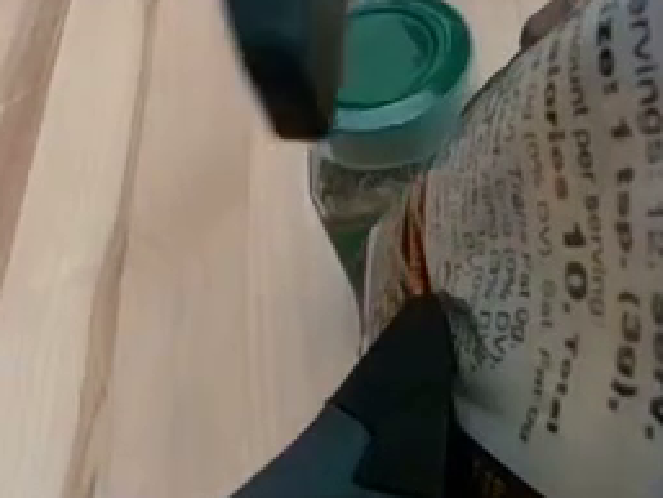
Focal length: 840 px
From the camera, how far is the spot at x=89, y=112?
=> 36.0 centimeters
which one closer to camera, the spot at x=648, y=496 or the spot at x=468, y=73?
=> The spot at x=648, y=496
Estimate how far from the lens the spot at x=24, y=73 is.
=> 38.7 centimeters
Farther one, the spot at x=3, y=91 or the spot at x=635, y=58?
=> The spot at x=3, y=91
Is distance camera to the spot at x=581, y=357 smaller than 20 centimeters?
=> Yep
